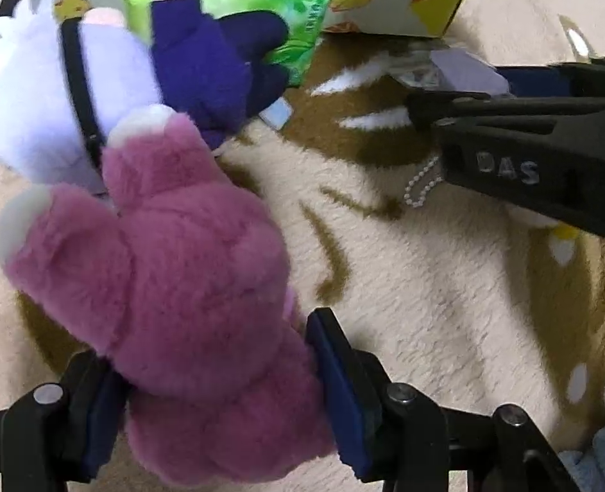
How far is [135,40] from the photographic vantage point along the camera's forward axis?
0.310 ft

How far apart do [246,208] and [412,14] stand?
15.0 centimetres

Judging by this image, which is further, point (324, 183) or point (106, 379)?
point (324, 183)

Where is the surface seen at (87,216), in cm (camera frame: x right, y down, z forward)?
(-4.4, -0.6, 7.3)

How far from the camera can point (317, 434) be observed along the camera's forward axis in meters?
0.098

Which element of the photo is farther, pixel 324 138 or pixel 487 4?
pixel 487 4

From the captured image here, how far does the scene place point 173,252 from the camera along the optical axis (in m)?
0.080

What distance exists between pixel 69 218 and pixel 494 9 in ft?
0.949

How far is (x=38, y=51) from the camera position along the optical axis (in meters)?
0.082

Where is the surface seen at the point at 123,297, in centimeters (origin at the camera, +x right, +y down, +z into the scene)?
(-3.7, 1.1, 7.6)

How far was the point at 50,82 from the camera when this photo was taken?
0.084m

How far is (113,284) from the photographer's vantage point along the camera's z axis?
75mm

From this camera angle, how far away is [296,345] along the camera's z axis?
0.341ft

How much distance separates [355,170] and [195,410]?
0.117 m

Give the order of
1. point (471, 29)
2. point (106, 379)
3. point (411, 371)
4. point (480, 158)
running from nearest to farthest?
point (106, 379) < point (480, 158) < point (411, 371) < point (471, 29)

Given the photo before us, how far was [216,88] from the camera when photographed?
0.329ft

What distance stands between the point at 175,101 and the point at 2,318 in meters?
0.113

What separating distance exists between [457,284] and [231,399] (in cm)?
11.2

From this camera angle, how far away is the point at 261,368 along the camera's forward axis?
0.305 ft

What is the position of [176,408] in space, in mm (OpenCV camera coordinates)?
(-29, 41, 89)

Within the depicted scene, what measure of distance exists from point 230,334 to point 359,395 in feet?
0.104

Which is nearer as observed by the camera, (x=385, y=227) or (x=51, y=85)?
(x=51, y=85)

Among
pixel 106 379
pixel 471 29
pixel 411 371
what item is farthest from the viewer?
pixel 471 29
